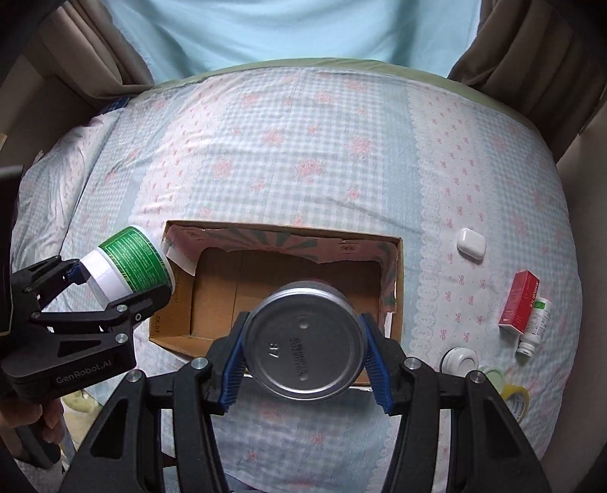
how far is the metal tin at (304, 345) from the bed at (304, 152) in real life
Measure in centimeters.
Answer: Around 38 cm, point to point.
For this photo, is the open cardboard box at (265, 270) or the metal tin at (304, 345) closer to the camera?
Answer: The metal tin, it seems.
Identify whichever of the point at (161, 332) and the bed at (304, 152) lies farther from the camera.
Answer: It's the bed at (304, 152).
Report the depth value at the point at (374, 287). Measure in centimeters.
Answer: It's roughly 33 cm from the lens.
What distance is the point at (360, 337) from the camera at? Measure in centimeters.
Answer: 9 cm from the camera.
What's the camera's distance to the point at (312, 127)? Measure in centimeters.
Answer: Maybe 40 cm.
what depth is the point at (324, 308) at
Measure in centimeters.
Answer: Roughly 9 cm from the viewpoint.
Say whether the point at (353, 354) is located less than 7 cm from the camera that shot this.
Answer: no
